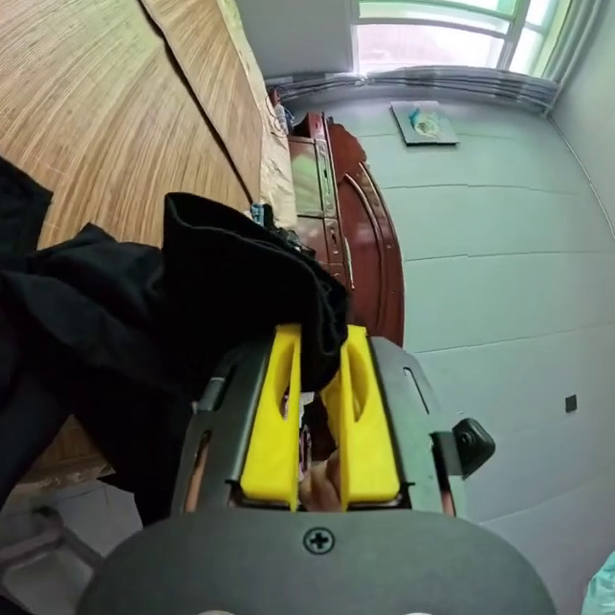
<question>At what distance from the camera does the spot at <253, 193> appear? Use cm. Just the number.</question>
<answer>84.7</answer>
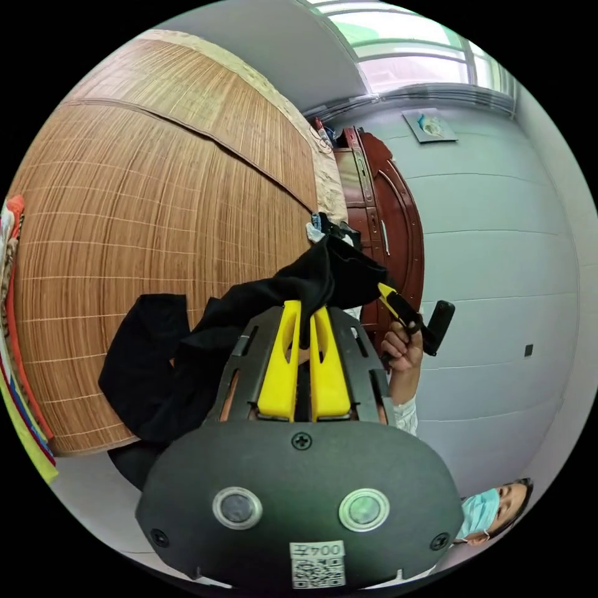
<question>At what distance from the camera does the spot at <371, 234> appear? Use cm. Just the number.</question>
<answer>174.8</answer>
